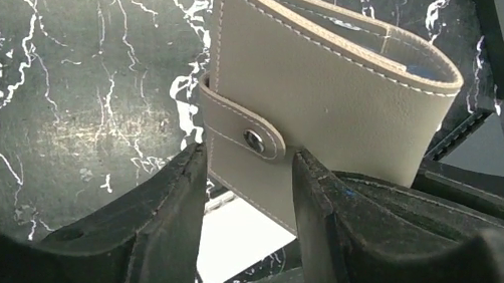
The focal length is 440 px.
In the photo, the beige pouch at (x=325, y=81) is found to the right of the gripper.
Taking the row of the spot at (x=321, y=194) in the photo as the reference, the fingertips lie above it.
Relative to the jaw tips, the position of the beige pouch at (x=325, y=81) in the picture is higher.
